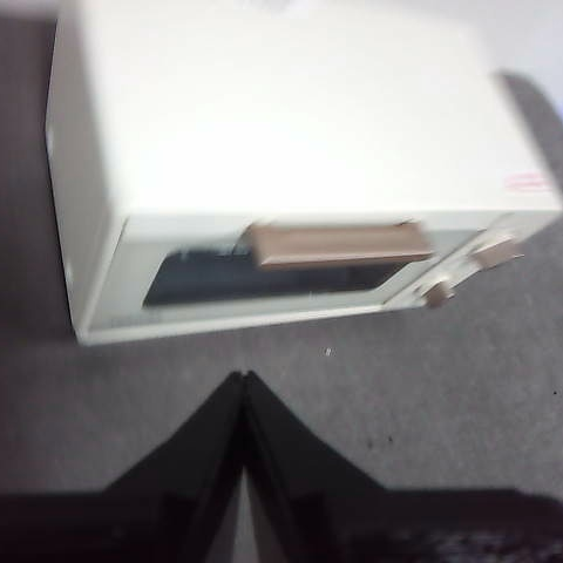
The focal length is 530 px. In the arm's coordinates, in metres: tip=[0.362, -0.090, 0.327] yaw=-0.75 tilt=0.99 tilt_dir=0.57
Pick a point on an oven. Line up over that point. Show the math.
Oven: at (292, 130)
Going straight down, the gripper lands: below the picture
Offset right in the picture ~ 0.070 m
Offset up in the picture ~ 0.228 m
Picture right, in the arm's axes = (cos(yaw), sin(yaw)) = (cos(-0.75), sin(-0.75)) = (0.732, -0.682)
Picture up, in the arm's axes = (-sin(yaw), cos(yaw)) = (0.682, 0.732)
Move = offset right * picture right + offset up * picture up = 0.070 * (0.732, -0.682) + 0.228 * (0.682, 0.732) = (0.207, 0.119) m
Goal = tip + move = (0.362, -0.090) + (0.207, 0.119) = (0.569, 0.029) m
Distance to move = sqrt(0.207**2 + 0.119**2) = 0.239 m
Already lined up (within 0.02 m)? 0.239 >= 0.02, so no
